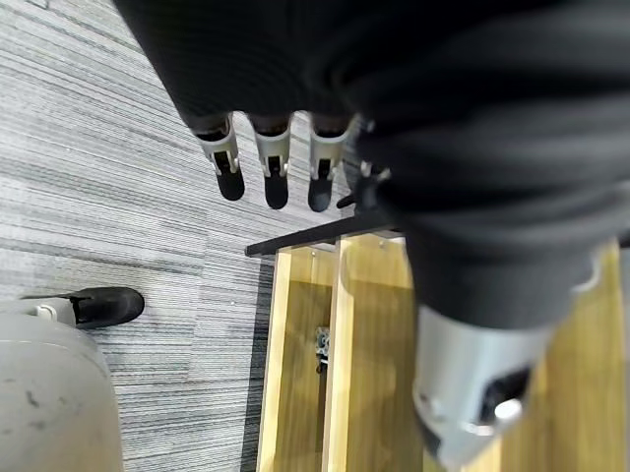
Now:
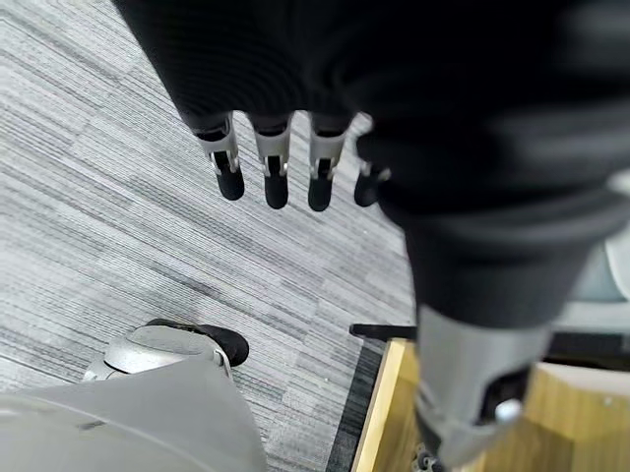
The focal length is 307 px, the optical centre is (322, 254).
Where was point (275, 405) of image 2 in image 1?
[188, 340]
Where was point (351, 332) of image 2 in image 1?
[247, 254]
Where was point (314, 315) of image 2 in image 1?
[206, 248]
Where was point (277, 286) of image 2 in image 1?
[157, 229]
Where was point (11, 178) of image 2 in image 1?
out of view
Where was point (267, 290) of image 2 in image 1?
[147, 236]
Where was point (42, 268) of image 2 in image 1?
out of view
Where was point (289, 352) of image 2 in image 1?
[189, 289]
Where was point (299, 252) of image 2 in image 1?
[172, 188]
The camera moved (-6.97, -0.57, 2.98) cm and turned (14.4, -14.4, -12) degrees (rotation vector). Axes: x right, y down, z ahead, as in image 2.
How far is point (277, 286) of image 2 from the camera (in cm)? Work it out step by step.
Match in image 1: (157, 229)
Lens distortion: small
With the camera's turn undone = (157, 229) rotated by (-14.4, 14.4, 12) degrees = (246, 282)
Parallax in x = 246 − 277 = -31 px
Pixels from centre = 246 − 322 = -76 px
Depth = (focal length × move right − pixels from centre × move ahead) / parallax = (307 × (-6.97) − (-76) × 2.98) / (-31) = (-2139.79 − (-226.48)) / (-31) = -1913.31 / (-31) = 61.7 cm
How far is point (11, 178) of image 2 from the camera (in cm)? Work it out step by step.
Match in image 1: out of view, so can't triangulate
Depth by eye ≈ 47.6 cm
